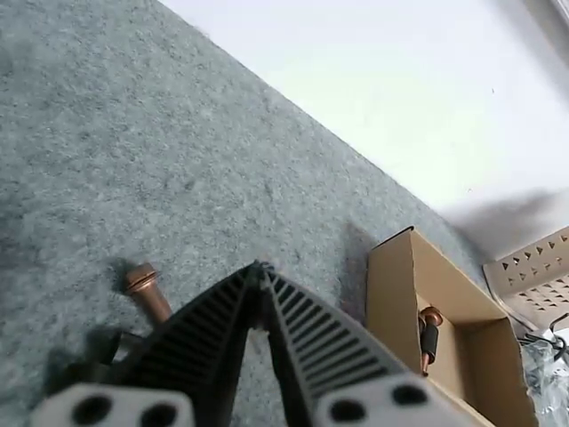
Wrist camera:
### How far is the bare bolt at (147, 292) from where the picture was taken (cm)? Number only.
19.5

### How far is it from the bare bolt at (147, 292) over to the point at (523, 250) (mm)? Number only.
561

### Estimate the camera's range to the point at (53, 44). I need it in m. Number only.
0.255

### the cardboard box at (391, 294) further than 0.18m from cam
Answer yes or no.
Yes

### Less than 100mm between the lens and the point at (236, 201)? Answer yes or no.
No

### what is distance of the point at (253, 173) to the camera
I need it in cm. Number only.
32.6

